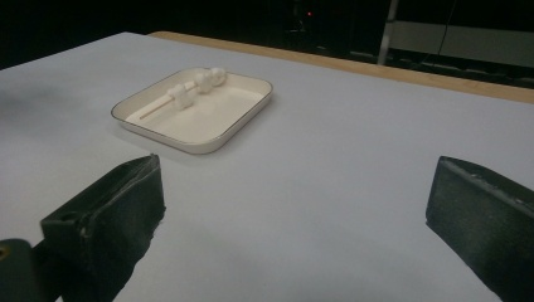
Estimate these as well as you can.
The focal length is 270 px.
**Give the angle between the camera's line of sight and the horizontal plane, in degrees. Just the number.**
39

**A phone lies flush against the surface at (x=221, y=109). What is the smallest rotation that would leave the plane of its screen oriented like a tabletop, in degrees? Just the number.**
1

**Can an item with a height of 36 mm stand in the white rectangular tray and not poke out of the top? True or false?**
False.

